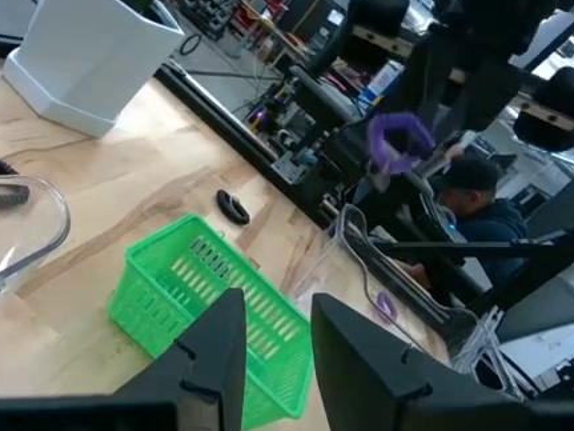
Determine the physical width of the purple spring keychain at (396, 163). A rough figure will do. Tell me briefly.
About 4 centimetres.
